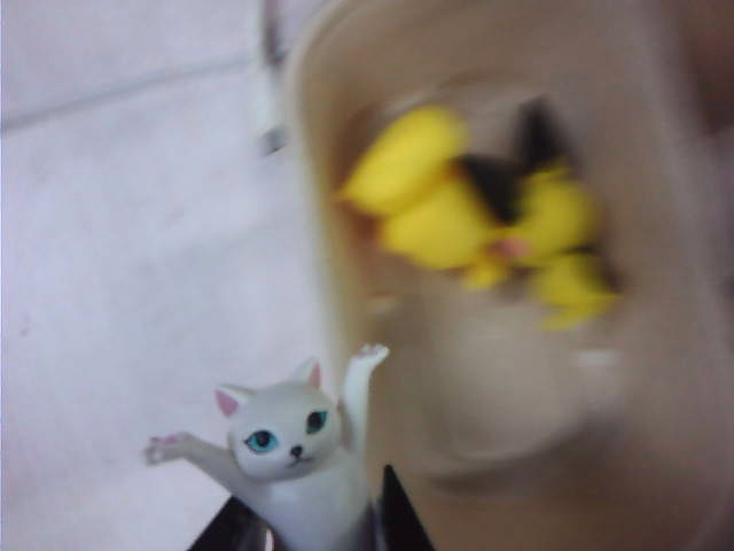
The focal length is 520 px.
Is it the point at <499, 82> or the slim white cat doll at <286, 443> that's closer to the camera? slim white cat doll at <286, 443>
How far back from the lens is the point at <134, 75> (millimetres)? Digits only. 203
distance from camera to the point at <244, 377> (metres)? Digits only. 0.190
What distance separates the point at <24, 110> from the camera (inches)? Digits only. 7.9
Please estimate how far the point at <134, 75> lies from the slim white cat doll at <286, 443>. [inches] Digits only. 6.9
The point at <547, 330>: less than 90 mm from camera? no
